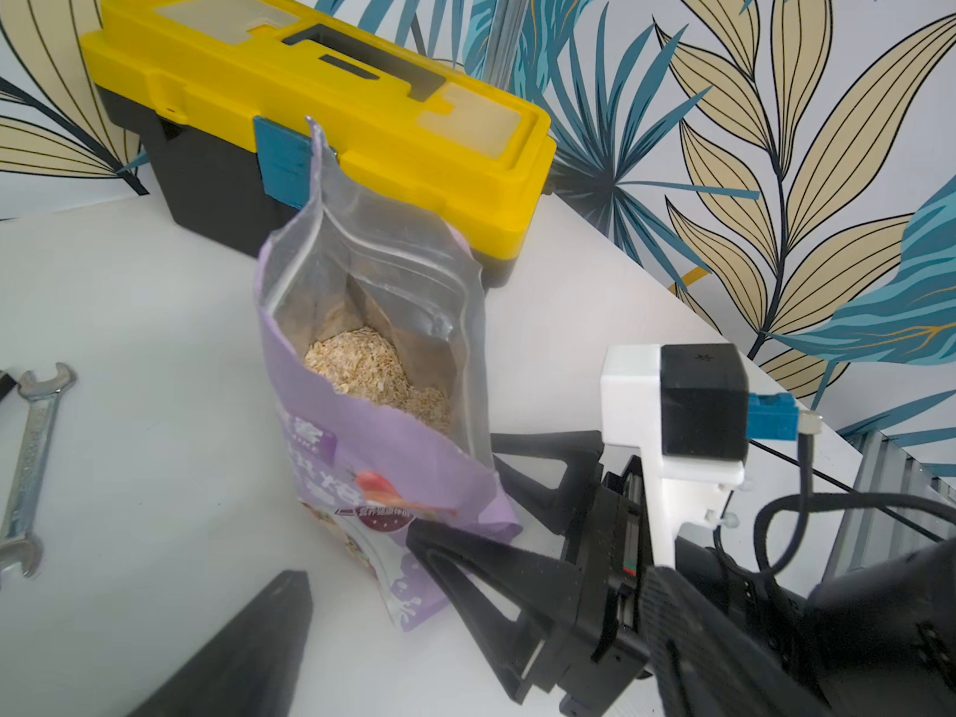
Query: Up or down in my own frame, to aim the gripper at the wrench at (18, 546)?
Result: down
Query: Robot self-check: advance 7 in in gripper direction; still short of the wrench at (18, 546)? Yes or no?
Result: no
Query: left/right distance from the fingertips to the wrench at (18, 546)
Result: 0.275 m left
